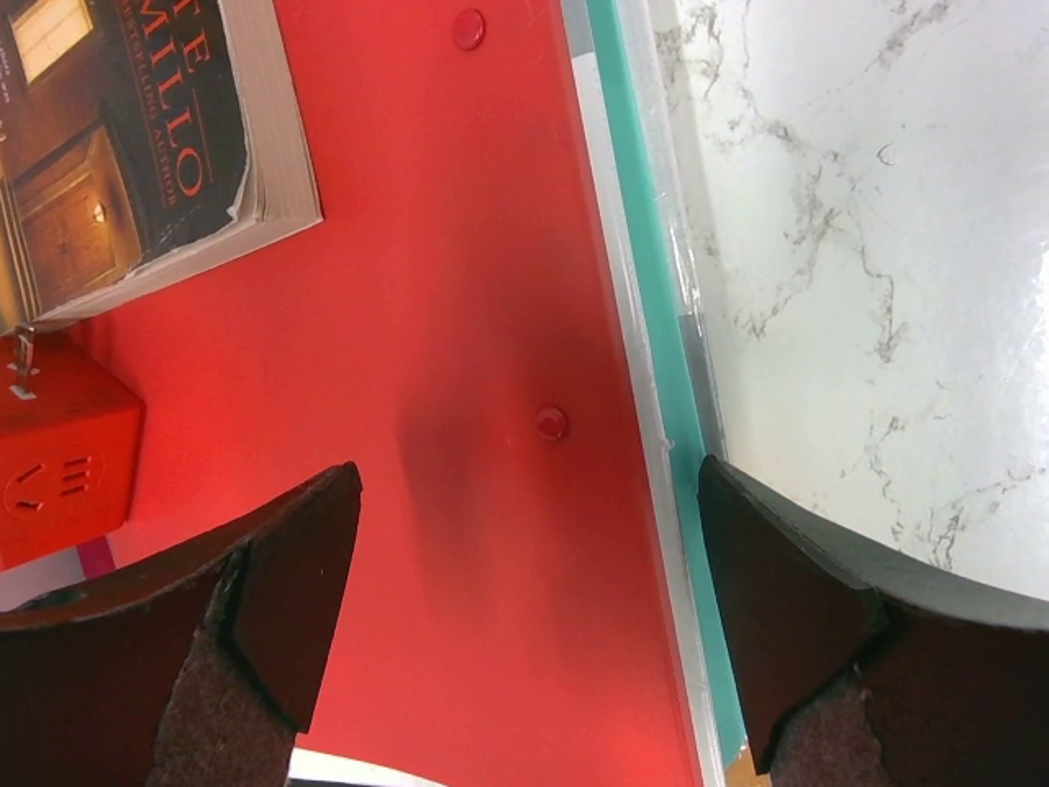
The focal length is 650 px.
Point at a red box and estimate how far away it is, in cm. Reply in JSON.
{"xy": [71, 438], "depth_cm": 21.6}
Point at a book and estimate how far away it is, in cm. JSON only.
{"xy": [154, 156], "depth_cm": 17.3}
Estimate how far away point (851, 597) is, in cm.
7.7
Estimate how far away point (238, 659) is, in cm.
8.8
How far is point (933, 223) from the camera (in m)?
0.152
